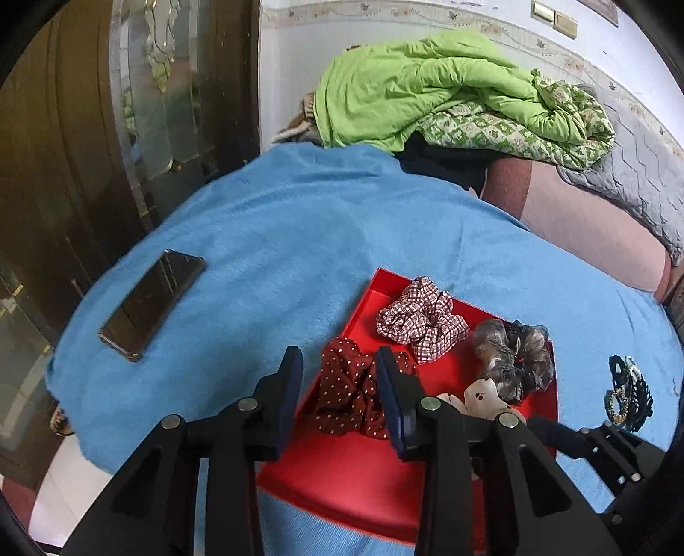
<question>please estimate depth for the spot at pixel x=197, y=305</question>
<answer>26.1 centimeters.</answer>
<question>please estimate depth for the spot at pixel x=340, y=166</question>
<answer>52.9 centimeters.</answer>
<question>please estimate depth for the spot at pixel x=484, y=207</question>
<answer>51.7 centimeters.</answer>
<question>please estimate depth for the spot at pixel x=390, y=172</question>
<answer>53.7 centimeters.</answer>
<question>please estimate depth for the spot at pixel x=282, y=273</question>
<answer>30.8 centimeters.</answer>
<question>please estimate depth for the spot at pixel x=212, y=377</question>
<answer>20.6 centimeters.</answer>
